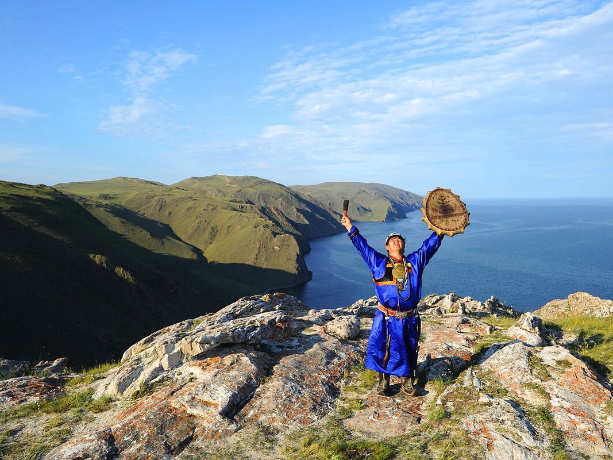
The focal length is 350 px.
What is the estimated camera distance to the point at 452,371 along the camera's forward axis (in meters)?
8.06

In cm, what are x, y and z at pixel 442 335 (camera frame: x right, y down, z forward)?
(418, 326, 1078)

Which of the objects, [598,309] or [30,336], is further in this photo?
[30,336]

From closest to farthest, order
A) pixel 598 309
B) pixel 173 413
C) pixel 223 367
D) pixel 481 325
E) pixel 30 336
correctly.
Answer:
pixel 173 413 → pixel 223 367 → pixel 481 325 → pixel 598 309 → pixel 30 336

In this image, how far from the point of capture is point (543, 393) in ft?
21.2

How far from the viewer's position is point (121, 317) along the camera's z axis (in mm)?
57154

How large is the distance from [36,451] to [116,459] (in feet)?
5.14

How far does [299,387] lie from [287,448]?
175 centimetres

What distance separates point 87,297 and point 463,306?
57.7 m

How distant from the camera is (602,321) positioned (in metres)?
12.9

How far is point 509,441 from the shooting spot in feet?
17.7

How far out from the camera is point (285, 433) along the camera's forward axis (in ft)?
20.4

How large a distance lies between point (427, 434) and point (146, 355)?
7.28 m

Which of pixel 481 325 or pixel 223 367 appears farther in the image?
pixel 481 325

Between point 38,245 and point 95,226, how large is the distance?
1963cm

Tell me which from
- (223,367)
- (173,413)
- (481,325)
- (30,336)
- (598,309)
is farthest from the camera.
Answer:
(30,336)

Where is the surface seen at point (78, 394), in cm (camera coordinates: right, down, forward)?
(-540, 391, 812)

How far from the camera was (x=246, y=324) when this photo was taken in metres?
9.82

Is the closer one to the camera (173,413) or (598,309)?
(173,413)

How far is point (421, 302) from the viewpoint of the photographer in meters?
21.1

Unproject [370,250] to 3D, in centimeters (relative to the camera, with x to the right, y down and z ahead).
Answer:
(142, 46, 779)

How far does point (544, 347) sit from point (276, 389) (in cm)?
618

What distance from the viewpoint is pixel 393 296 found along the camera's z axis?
741cm
